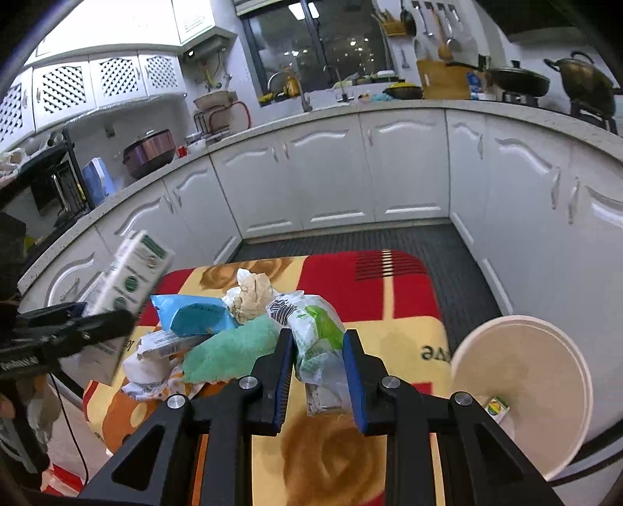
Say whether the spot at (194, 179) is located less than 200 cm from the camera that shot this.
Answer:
yes
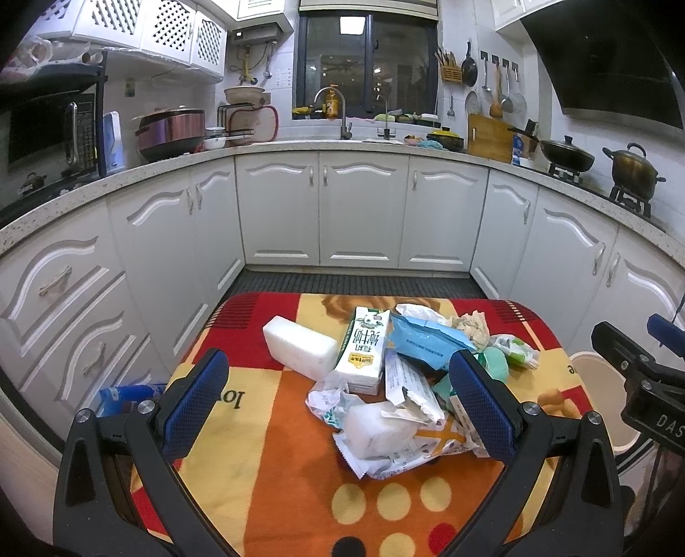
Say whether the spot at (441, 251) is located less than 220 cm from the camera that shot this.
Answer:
yes
